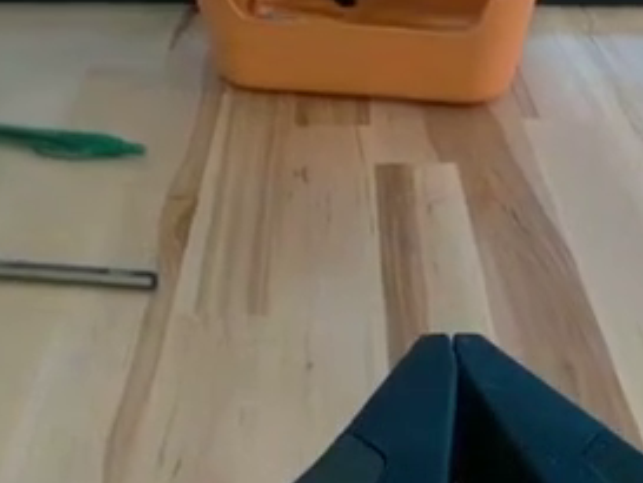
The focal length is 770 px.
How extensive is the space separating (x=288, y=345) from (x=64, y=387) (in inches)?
3.30

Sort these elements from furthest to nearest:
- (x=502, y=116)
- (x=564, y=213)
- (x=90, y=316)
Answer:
1. (x=502, y=116)
2. (x=564, y=213)
3. (x=90, y=316)

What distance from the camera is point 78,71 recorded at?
0.492m

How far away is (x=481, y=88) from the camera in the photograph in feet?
1.443

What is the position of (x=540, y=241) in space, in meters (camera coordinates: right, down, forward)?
(0.103, 0.000, 0.352)

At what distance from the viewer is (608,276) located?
332 mm

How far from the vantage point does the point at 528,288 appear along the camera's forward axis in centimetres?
32.6

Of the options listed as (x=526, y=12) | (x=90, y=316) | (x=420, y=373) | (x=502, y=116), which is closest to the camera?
(x=420, y=373)

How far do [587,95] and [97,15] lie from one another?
13.76 inches

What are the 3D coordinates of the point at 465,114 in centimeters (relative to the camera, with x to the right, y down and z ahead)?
(8.5, -7.5, 44.6)

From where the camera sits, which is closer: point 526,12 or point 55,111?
point 526,12

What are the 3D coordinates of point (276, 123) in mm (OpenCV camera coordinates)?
(-25, -67, 440)

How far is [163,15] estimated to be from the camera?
0.565m

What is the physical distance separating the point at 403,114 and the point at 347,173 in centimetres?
7.0

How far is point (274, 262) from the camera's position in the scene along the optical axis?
13.54 inches

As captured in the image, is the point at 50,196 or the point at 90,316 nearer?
the point at 90,316

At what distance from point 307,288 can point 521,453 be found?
0.261 metres

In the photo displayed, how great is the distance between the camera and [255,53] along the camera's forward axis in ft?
1.447

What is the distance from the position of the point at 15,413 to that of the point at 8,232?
11.1 centimetres

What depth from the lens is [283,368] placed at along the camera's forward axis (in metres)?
0.295

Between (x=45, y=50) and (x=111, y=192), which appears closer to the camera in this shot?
(x=111, y=192)

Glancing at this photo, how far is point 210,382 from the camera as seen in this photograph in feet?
0.953

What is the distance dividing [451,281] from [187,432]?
0.129 metres
